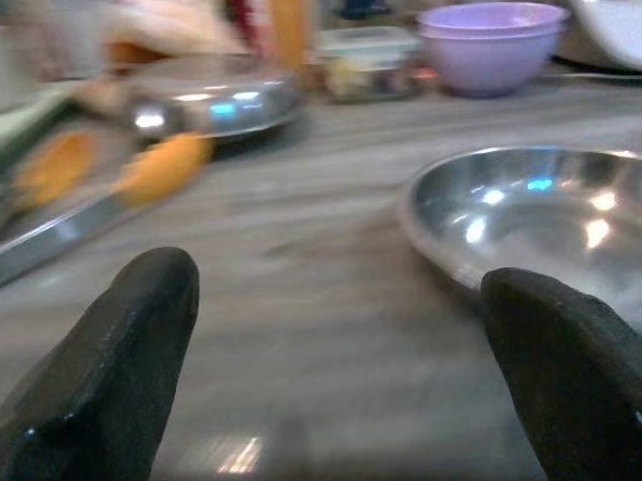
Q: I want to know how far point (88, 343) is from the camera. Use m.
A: Estimated at 0.06 m.
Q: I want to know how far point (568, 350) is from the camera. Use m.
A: Estimated at 0.07 m.
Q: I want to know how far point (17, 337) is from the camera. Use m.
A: Estimated at 0.21 m.
